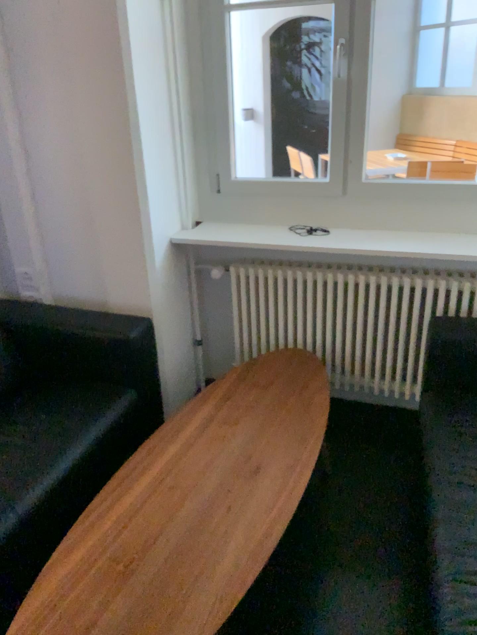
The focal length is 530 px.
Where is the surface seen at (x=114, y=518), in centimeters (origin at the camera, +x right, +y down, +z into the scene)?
(-35, 59, 151)

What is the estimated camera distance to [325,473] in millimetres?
2240

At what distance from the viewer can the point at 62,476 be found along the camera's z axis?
171 cm

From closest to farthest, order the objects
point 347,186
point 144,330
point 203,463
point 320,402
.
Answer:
point 203,463 → point 320,402 → point 144,330 → point 347,186

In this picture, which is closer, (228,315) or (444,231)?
(444,231)

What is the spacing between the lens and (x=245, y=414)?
198 cm

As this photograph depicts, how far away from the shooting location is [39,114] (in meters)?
2.18

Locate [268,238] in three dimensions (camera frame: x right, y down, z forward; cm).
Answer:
(13, -31, 231)

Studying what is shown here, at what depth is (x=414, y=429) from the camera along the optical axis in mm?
2480

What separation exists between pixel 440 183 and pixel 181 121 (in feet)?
3.81

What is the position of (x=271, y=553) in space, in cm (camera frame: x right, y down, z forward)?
(12, 84, 185)

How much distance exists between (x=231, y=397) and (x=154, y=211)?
839mm

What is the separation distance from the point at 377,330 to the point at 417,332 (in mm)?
173

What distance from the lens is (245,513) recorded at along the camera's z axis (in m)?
1.51

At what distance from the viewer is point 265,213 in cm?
259

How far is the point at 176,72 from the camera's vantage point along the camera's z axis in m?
2.27

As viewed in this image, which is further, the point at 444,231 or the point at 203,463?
the point at 444,231

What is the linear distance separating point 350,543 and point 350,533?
1.8 inches

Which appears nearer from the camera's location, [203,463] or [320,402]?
[203,463]

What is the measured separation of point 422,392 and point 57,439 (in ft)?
4.77

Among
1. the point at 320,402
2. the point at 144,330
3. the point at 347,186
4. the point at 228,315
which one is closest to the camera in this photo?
the point at 320,402

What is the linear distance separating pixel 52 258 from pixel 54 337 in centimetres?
47

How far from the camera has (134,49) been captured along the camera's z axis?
1.97m
